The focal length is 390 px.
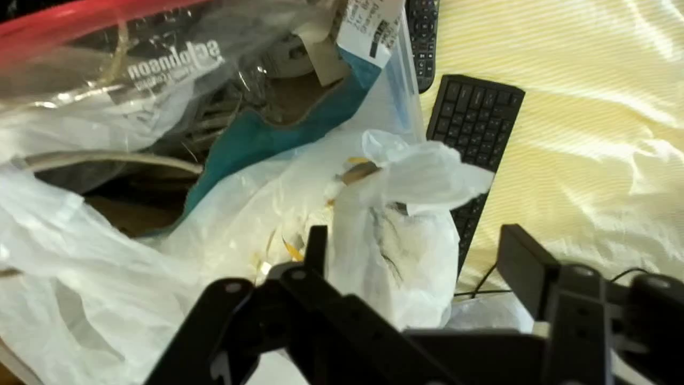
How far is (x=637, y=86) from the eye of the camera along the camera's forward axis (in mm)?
595

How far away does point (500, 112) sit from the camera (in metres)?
0.571

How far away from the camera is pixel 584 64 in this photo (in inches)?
22.18

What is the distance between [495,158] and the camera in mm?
605

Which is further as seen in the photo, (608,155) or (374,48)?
(608,155)

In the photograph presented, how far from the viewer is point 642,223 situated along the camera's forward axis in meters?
0.745

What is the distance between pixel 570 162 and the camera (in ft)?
2.159

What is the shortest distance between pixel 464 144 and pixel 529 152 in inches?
5.06

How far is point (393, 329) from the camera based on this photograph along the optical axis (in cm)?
8.9

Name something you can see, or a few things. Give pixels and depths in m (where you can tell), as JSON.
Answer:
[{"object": "black keyboard", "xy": [475, 120], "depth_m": 0.576}, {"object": "bag", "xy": [406, 256]}]

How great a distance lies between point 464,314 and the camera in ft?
2.392

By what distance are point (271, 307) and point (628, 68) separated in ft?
2.206

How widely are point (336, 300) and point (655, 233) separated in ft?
2.939

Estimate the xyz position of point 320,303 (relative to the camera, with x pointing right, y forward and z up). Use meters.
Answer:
(-0.006, 0.100, -0.028)

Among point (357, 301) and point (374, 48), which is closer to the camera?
point (357, 301)

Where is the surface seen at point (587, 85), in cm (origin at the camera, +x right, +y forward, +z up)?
(36.1, 58.3, 16.3)

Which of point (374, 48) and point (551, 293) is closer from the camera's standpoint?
point (551, 293)

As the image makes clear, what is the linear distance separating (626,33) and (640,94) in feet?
0.356
